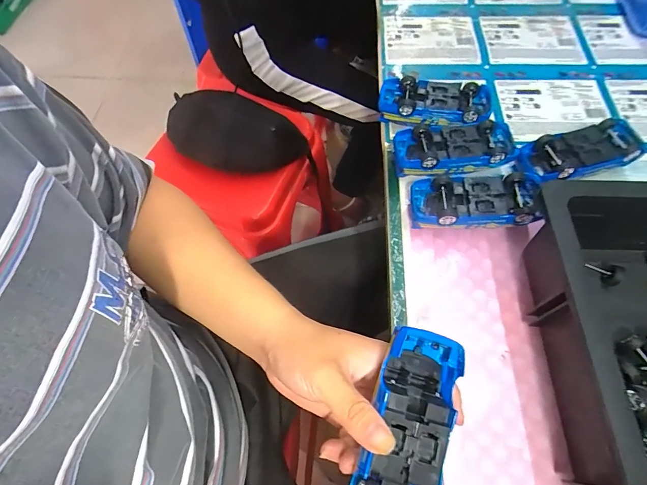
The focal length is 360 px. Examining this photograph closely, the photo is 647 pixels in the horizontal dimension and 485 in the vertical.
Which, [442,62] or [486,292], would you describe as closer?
[486,292]

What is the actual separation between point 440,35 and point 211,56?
2.069 feet

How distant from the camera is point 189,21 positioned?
4.448ft

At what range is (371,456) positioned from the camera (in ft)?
0.747

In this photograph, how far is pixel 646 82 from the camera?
53.4 centimetres

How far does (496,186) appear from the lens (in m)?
0.379

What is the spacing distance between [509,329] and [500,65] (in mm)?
395

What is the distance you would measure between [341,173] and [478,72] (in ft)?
1.911

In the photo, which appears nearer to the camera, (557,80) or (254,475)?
(254,475)

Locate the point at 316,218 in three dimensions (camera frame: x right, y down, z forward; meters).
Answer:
(-0.024, -0.083, 1.249)

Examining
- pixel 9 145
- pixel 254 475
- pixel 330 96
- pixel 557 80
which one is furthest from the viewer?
pixel 330 96

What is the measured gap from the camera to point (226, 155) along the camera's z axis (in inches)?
26.18

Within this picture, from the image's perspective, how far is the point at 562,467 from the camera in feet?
0.978

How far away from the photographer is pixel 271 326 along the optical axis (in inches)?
11.35

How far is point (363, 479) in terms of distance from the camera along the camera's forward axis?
0.225 m

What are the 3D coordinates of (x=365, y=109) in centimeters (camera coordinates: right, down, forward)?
(9.8, -31.2, 85.0)

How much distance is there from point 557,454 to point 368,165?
0.782 metres

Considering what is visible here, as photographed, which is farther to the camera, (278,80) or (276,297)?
(278,80)

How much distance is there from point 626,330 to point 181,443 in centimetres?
42.0

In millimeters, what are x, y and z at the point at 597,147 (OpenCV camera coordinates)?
(314, -109, 417)

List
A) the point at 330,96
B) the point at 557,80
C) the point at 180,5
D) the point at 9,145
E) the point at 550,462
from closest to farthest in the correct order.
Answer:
1. the point at 9,145
2. the point at 550,462
3. the point at 557,80
4. the point at 330,96
5. the point at 180,5

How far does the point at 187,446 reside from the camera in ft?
0.898

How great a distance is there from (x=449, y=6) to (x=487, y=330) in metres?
0.536
